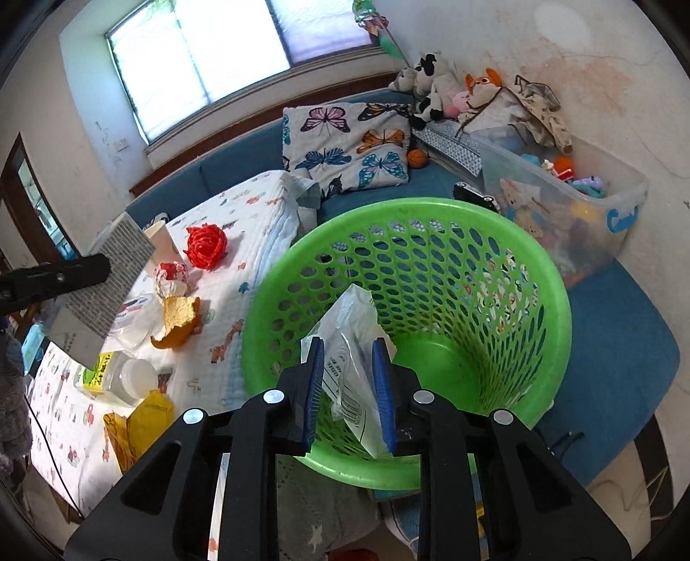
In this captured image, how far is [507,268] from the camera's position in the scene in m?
0.23

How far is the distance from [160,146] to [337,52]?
1582 mm

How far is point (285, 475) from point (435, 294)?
28.4 centimetres

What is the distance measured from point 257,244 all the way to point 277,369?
179 mm

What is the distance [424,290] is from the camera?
349 millimetres

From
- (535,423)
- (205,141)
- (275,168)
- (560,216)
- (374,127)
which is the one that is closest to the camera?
(535,423)

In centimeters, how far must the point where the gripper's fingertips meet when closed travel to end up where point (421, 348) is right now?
31.4

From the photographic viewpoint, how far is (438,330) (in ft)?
1.29

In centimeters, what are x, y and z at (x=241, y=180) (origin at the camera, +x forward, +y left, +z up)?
(122.7, 54.5, 50.2)

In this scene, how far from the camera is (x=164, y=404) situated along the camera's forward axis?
17.9 centimetres

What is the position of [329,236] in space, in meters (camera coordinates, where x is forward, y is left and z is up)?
(0.287, 0.020, 0.046)

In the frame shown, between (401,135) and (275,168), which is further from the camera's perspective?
(275,168)

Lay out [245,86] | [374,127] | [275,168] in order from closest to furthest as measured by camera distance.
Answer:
1. [374,127]
2. [275,168]
3. [245,86]

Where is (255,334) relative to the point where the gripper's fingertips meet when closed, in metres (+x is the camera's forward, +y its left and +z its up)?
(0.083, 0.079, -0.011)

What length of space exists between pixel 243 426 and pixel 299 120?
1246 millimetres

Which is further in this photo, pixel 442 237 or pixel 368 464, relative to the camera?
pixel 442 237

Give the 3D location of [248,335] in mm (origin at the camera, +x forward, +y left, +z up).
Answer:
(212, 84, -49)

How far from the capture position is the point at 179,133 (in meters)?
1.56

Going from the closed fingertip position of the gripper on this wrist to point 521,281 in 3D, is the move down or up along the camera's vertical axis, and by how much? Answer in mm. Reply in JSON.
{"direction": "up", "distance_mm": 33}

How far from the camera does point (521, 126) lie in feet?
1.84

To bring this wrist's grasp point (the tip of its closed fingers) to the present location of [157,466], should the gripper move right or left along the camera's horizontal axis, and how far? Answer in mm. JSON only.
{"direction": "left", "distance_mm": 51}

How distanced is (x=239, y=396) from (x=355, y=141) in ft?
3.64

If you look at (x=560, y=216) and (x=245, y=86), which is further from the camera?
(x=245, y=86)

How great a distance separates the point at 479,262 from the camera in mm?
265

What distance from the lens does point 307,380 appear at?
0.09m

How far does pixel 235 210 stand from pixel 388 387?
0.47m

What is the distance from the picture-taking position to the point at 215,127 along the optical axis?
5.258ft
